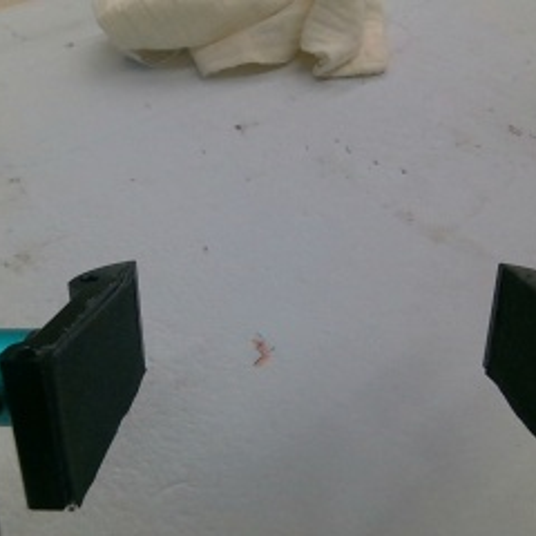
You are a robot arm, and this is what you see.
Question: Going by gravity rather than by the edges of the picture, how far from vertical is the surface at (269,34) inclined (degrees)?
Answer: About 23°

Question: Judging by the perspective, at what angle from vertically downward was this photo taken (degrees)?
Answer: About 43°

